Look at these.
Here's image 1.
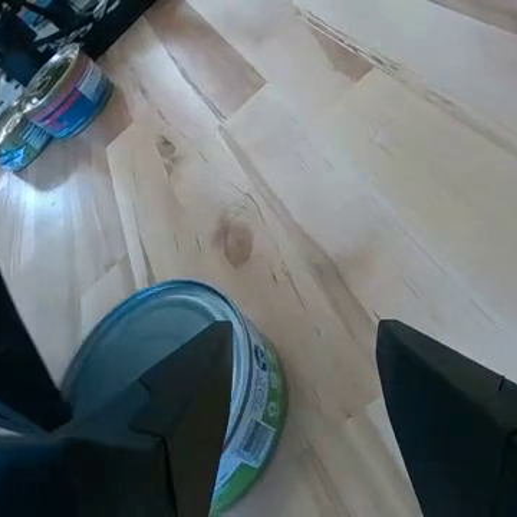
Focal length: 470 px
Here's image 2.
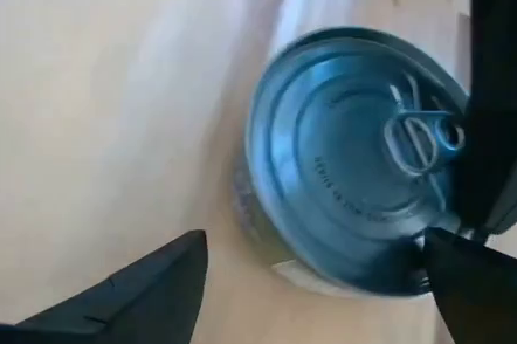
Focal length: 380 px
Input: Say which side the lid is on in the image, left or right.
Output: right
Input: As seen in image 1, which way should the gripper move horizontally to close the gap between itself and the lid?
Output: left
